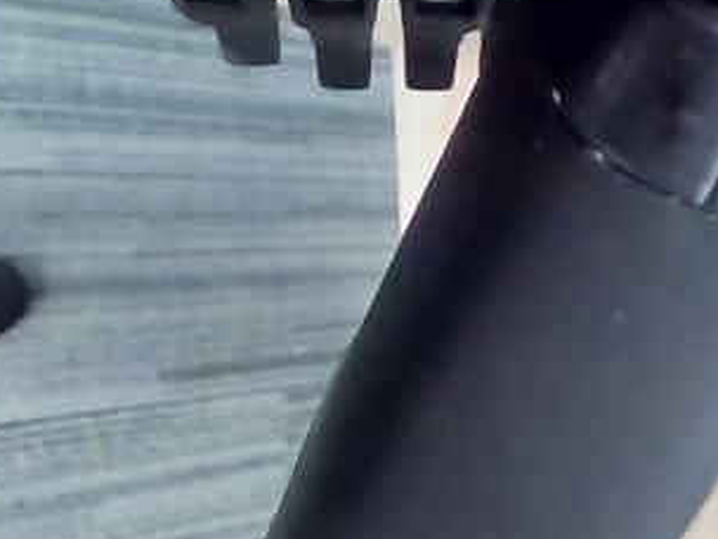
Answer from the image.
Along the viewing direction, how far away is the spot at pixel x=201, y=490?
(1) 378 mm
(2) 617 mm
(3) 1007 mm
(2) 617 mm
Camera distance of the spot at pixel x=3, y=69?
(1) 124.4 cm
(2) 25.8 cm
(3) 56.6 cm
(3) 56.6 cm
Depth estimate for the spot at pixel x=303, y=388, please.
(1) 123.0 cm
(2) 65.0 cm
(2) 65.0 cm
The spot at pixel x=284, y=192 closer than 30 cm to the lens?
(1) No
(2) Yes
(1) No
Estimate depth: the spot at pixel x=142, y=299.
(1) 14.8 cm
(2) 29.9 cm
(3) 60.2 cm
(3) 60.2 cm
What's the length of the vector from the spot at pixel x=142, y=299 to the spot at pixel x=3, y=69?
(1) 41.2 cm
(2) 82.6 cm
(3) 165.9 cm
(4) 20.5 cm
(4) 20.5 cm
